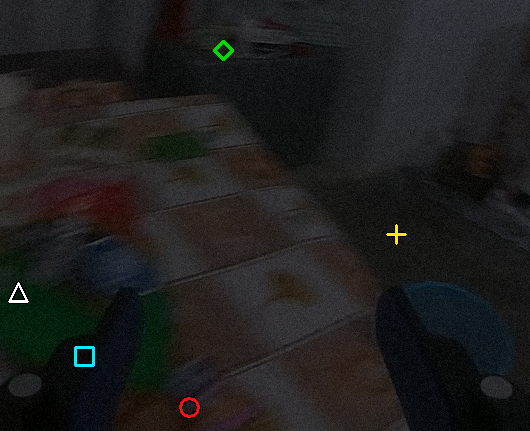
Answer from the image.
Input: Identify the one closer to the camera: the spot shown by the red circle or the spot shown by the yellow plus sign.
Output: That would be the spot shown by the red circle.
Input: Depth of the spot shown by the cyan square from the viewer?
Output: Roughly 8.7 cm.
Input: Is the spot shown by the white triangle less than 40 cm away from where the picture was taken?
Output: yes
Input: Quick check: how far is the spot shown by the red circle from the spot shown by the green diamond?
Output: Looks like 106.6 cm.
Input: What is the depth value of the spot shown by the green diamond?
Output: It's roughly 116.6 cm from the lens.
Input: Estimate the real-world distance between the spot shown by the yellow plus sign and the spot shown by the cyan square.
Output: Around 132.0 cm.
